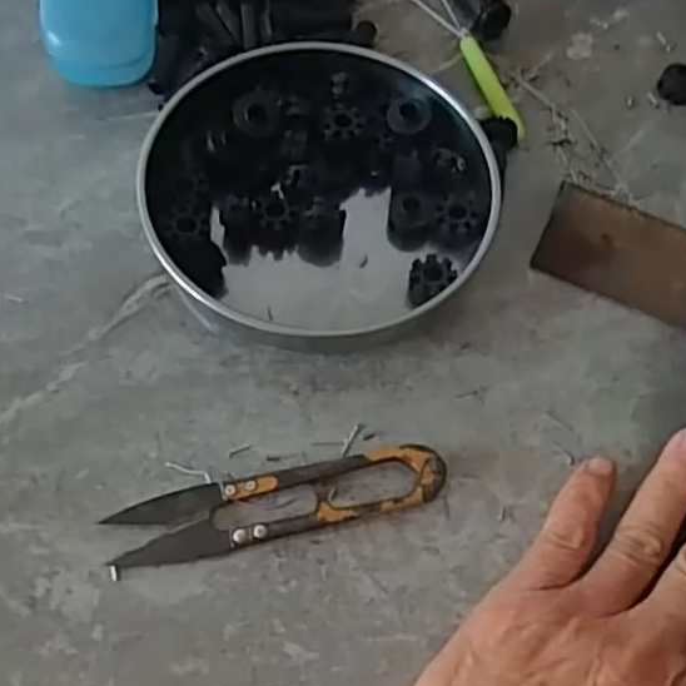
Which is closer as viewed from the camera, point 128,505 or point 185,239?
point 128,505

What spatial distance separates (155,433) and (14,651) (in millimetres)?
84

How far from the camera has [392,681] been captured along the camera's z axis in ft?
0.87

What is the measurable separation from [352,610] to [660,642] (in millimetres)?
98

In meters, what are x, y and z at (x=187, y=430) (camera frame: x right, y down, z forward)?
(-0.058, 0.032, 0.302)

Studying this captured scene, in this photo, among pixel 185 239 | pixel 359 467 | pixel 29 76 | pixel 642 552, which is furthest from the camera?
pixel 29 76

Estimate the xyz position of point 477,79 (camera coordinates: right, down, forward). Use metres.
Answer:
(0.065, -0.126, 0.389)

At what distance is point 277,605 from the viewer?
27.3 centimetres

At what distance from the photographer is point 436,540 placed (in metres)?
0.29

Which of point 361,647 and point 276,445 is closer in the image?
point 361,647

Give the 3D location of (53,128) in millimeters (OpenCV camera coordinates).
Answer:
(-128, -95, 366)

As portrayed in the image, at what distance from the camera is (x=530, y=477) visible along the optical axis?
298mm

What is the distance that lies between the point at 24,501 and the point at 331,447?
10.9cm

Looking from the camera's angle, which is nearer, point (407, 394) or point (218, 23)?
point (407, 394)

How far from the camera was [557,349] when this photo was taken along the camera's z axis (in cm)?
32.5

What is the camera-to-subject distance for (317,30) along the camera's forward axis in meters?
0.39

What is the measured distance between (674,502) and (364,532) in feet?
0.35

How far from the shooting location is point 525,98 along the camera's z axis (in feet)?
1.27

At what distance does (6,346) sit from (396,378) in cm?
15.0

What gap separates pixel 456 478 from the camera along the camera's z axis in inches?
11.68

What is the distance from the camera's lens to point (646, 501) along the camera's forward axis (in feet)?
0.90

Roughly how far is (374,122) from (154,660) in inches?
9.17

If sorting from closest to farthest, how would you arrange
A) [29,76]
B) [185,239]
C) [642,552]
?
[642,552], [185,239], [29,76]
